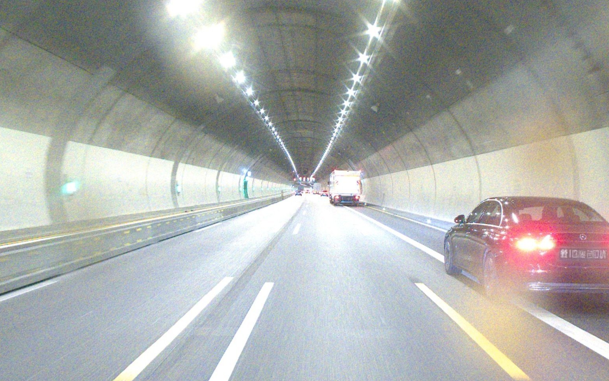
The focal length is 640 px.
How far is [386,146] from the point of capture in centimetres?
5045

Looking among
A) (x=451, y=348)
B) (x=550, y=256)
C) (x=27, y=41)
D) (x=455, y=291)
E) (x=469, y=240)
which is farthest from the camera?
(x=27, y=41)

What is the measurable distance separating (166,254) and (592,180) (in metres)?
10.8

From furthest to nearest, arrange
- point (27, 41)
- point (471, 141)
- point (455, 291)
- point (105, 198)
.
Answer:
point (105, 198)
point (471, 141)
point (27, 41)
point (455, 291)

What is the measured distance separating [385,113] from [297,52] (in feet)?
30.5

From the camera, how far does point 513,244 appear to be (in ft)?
26.6

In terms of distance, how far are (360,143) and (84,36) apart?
43.8 metres

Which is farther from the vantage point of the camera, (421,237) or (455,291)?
(421,237)

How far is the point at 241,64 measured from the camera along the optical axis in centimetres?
3358

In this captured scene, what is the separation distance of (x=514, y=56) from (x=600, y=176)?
402 cm

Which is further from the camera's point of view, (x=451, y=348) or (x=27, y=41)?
(x=27, y=41)

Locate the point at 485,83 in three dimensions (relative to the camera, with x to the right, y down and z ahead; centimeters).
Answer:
(605, -342, 2093)

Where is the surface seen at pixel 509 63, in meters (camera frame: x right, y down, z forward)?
(5.88, -3.45, 17.93)

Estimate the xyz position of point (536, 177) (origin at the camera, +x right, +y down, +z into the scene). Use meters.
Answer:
(7.44, -0.39, 20.01)

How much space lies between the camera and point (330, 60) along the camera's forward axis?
32.8 m

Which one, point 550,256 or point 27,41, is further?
point 27,41

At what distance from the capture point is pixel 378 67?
98.0ft

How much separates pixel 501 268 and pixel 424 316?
1.57 m

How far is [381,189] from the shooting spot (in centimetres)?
6575

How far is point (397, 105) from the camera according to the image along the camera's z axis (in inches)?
1373

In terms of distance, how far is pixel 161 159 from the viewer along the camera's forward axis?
130ft

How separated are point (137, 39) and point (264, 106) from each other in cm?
2733

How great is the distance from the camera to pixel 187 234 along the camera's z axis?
21.4 m
